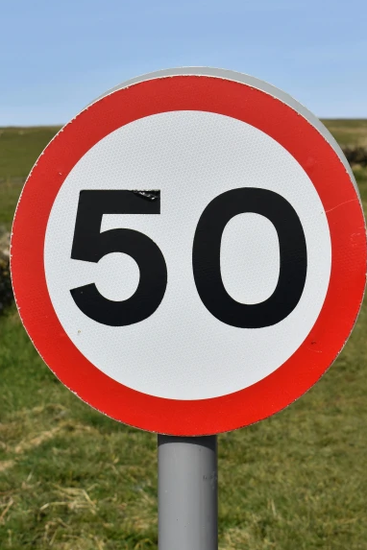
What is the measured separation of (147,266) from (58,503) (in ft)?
8.56

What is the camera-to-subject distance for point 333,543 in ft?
12.0

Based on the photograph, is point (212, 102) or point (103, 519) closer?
point (212, 102)

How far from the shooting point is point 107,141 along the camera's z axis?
1.60 meters

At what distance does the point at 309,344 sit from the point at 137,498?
2648mm

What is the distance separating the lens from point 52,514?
12.5 feet

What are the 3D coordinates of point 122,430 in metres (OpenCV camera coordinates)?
(-0.38, 0.96, 4.97)

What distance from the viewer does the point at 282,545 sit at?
3588 mm

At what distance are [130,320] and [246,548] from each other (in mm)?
2261

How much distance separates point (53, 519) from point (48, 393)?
2.07m

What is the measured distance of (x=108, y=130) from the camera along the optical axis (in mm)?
1602

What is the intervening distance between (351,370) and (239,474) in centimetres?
263

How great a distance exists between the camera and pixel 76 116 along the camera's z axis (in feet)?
5.33

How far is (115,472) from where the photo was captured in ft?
14.1

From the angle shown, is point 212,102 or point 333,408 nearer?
point 212,102

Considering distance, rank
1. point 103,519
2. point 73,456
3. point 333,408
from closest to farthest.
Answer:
point 103,519 < point 73,456 < point 333,408

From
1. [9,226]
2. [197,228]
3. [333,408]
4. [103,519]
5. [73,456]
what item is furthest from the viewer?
[9,226]

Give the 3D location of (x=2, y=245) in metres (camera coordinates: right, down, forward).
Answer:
(-2.15, -0.35, 9.52)

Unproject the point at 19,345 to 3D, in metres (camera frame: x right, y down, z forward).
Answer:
(-1.43, 0.61, 7.03)

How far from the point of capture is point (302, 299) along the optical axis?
1590mm

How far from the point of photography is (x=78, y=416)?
17.0 ft

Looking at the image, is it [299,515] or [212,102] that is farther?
[299,515]

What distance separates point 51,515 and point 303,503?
1242 mm
